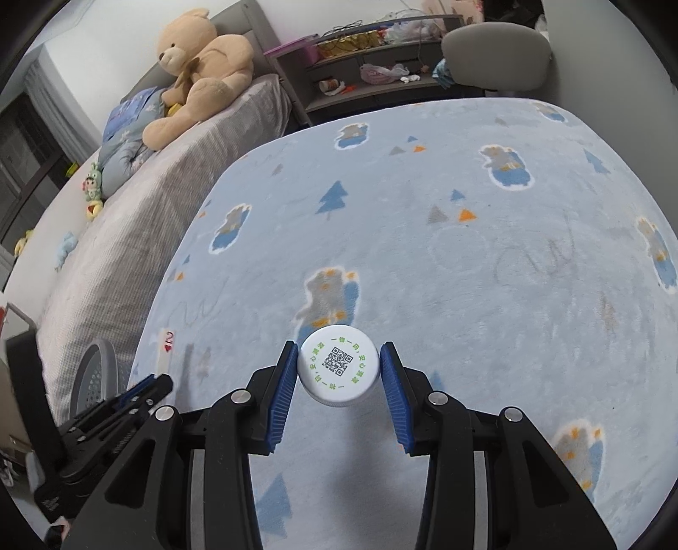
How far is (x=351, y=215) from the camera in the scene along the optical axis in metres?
0.253

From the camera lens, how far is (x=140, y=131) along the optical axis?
1.007 meters

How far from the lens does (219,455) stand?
5.0cm

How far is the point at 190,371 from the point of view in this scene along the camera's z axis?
8.57 inches

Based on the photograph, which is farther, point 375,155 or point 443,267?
point 375,155

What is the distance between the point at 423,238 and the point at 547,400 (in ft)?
0.522

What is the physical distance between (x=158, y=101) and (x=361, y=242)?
1794 mm

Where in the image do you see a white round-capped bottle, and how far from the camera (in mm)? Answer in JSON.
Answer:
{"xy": [337, 366], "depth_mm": 115}

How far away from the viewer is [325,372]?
11.3 cm

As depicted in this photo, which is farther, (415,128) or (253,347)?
(415,128)

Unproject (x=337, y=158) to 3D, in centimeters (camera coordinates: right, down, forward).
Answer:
(-0.3, -17.0, 32.7)

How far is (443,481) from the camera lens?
4.3 cm

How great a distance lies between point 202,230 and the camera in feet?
1.162

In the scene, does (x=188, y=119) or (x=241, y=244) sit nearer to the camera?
(x=241, y=244)

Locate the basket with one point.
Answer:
(95, 380)

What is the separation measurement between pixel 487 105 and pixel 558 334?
0.387 m

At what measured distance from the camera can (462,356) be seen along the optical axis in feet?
0.487

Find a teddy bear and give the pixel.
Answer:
(203, 72)

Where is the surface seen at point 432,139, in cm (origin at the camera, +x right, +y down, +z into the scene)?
(11.9, -18.6, 28.6)

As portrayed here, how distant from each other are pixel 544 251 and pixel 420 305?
0.377ft
